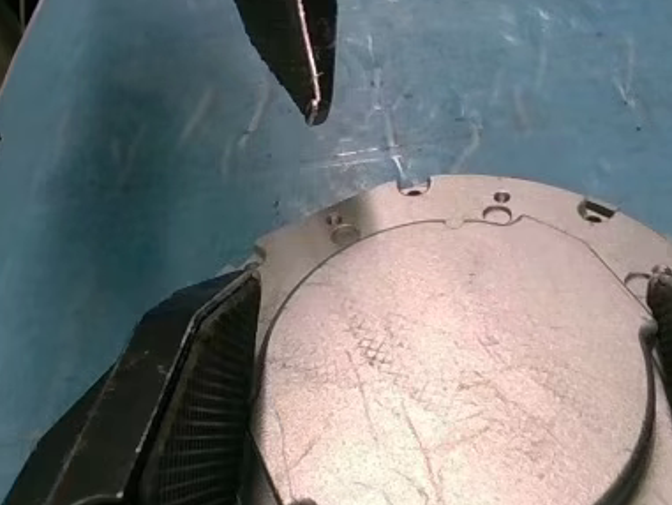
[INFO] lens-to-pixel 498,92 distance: 21.6 centimetres
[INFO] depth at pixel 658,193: 18.0 centimetres
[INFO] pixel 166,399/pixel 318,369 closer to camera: pixel 166,399
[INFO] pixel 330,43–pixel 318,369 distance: 5.3 centimetres
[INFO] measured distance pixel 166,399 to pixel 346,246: 4.7 centimetres
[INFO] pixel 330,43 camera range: 11.4 centimetres
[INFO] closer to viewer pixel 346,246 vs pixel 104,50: pixel 346,246
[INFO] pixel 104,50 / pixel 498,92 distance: 14.7 centimetres
